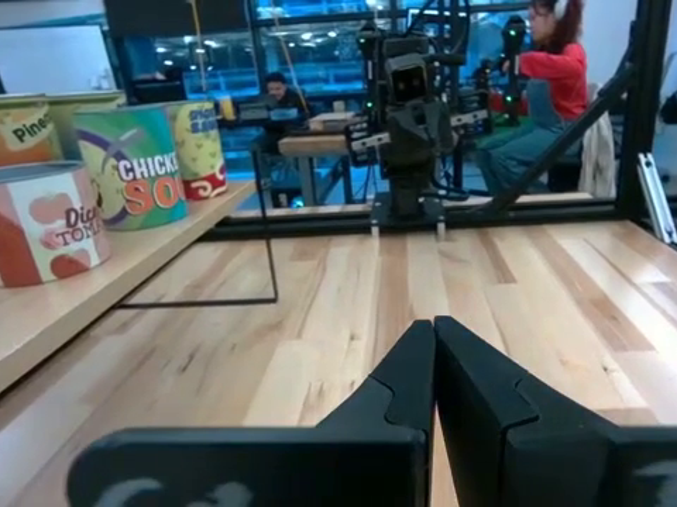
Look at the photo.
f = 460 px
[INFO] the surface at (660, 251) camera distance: 57.9 centimetres
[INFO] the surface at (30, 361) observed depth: 20.2 centimetres
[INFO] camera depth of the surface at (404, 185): 73.2 centimetres
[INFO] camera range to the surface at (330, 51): 414.4 centimetres
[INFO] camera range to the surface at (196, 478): 3.8 centimetres
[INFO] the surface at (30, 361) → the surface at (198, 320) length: 33.6 centimetres
